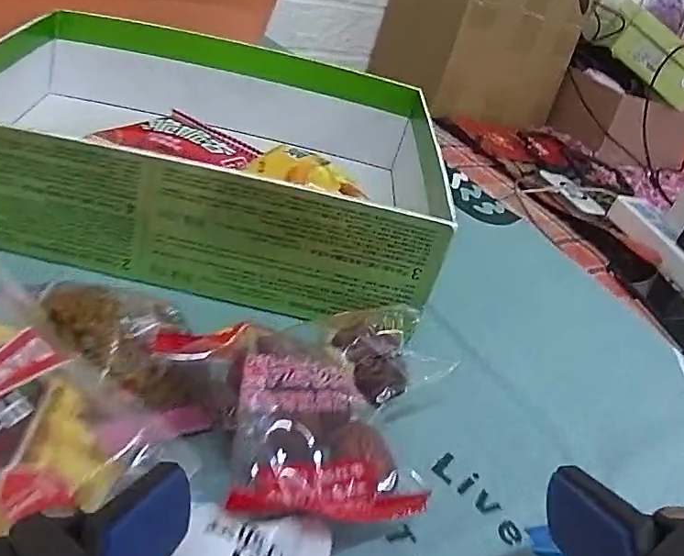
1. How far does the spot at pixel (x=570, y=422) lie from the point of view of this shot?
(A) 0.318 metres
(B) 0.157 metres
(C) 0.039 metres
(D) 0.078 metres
(A)
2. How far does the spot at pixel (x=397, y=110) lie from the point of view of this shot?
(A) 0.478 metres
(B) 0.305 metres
(A)
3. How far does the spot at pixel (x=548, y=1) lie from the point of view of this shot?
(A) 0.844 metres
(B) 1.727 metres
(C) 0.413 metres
(A)
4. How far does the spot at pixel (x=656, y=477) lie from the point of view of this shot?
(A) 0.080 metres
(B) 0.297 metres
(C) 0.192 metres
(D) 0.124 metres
(B)
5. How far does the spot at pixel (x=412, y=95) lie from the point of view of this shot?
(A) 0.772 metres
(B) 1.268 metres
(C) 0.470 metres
(C)
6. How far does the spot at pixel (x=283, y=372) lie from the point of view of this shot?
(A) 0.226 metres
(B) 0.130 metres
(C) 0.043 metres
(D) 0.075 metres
(A)
